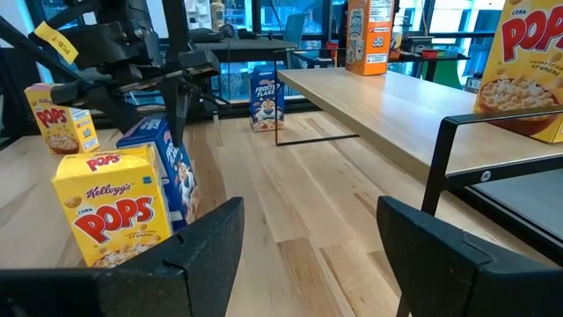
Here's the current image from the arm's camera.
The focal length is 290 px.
How far does the orange box at [370, 12] lie from the point of view of this shot?
[A] 59.0cm
[B] 42.0cm
Answer: [B]
How wide is the blue cereal box at [262, 91], so I know how far to open the claw?
[A] 15.1cm
[B] 1.7cm
[C] 3.6cm
[D] 7.4cm
Answer: [D]
Tell me how long the blue cereal box at [262, 91] is, end to end.
[A] 8.0cm
[B] 5.1cm
[C] 3.2cm
[D] 12.5cm
Answer: [D]
